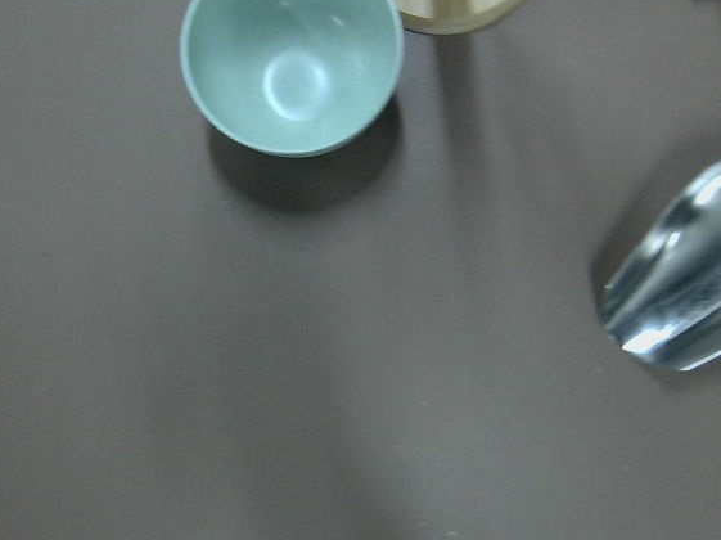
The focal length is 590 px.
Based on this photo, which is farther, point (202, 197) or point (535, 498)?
point (202, 197)

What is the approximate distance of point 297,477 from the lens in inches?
15.13

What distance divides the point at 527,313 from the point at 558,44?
0.183 meters

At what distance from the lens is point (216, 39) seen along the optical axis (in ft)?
1.260

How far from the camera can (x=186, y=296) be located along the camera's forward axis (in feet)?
1.312

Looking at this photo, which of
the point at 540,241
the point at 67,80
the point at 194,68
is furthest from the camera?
the point at 67,80

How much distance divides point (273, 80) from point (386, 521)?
11.90 inches

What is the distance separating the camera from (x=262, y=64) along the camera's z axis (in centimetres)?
40.6

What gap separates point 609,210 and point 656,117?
7.0 cm

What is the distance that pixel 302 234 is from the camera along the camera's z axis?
1.315 ft

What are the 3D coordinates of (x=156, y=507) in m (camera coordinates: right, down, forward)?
(-0.135, 0.157, 0.387)

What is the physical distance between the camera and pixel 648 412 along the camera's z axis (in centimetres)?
38.0

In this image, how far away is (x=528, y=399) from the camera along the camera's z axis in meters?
0.384

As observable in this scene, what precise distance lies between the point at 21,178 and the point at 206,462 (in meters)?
0.238

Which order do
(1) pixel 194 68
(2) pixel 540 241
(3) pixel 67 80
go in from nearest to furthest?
(1) pixel 194 68 → (2) pixel 540 241 → (3) pixel 67 80

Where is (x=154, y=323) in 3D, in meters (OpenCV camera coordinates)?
(-0.140, 0.036, 0.399)

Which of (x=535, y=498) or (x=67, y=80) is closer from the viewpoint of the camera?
(x=535, y=498)

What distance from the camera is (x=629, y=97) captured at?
402 mm

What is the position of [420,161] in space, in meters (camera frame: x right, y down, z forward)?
(0.041, -0.073, 0.403)

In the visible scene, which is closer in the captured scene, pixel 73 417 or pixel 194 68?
pixel 194 68

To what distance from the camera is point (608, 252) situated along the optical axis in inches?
15.39

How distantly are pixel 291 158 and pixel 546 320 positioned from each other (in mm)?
201

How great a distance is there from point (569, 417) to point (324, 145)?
230mm
